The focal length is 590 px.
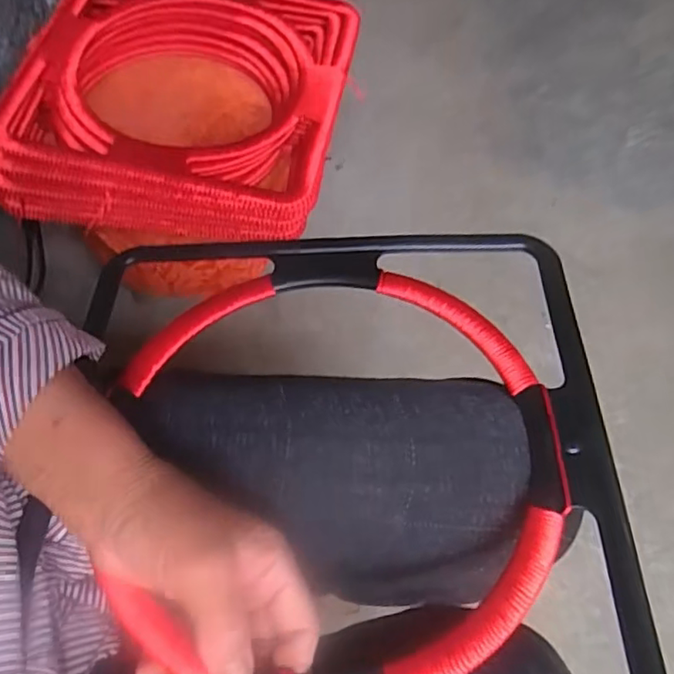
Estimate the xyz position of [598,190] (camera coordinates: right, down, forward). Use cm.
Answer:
(46.5, -26.1, 107.5)

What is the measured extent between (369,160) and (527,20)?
47.4 centimetres

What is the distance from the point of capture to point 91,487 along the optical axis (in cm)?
27.8

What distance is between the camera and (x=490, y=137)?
114.5 centimetres

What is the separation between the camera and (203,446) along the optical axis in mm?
335

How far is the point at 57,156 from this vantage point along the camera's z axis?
0.580m

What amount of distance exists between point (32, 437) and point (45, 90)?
502 mm

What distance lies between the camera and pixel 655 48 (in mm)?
1249

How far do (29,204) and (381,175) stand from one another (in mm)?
755

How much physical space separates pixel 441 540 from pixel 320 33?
0.652 meters

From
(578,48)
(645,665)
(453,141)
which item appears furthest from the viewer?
(578,48)

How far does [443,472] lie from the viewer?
0.325 metres

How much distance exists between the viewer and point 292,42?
0.698 meters

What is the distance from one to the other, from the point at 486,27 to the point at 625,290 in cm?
69.9

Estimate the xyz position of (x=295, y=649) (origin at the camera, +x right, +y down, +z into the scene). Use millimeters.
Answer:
(-20, 151, 278)

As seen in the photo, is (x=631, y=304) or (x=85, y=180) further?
(x=631, y=304)

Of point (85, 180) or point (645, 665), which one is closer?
point (645, 665)

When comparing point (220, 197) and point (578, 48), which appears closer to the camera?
point (220, 197)

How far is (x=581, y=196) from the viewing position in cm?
107.3

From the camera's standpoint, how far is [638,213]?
41.07 inches

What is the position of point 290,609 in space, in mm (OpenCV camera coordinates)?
(-23, 134, 284)

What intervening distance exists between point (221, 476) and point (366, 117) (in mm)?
962

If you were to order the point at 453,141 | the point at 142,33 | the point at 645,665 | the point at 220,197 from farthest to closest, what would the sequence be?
1. the point at 453,141
2. the point at 142,33
3. the point at 220,197
4. the point at 645,665
